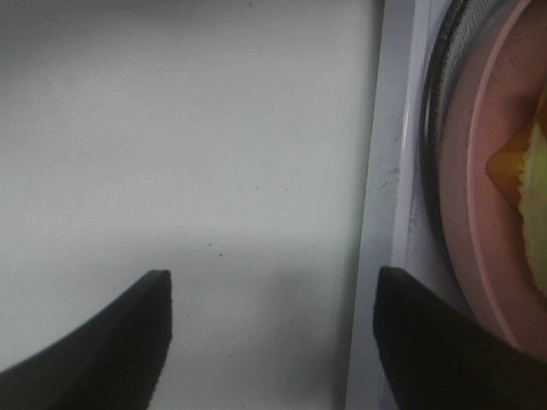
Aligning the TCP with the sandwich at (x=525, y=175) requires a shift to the right.
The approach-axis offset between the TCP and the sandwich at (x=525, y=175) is 6.5 cm.
